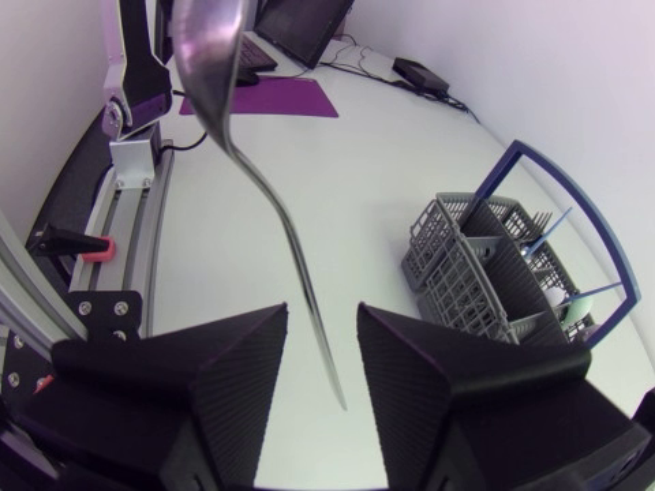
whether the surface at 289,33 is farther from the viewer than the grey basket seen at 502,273 yes
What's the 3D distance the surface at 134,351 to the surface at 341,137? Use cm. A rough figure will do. That's roughly 60 cm.
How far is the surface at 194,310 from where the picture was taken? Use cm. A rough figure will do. Depth: 30 cm.
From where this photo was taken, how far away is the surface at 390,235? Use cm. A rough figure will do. About 43 cm from the camera.
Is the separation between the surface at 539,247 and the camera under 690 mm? yes
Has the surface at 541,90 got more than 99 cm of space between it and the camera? no
